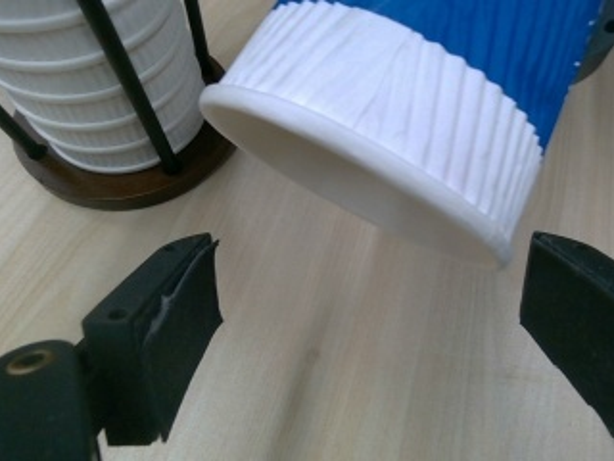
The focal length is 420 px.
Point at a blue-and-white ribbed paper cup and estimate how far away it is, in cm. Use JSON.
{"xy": [390, 98], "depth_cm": 6.4}
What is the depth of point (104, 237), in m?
0.19
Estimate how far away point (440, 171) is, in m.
0.06
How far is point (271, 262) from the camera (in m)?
0.19
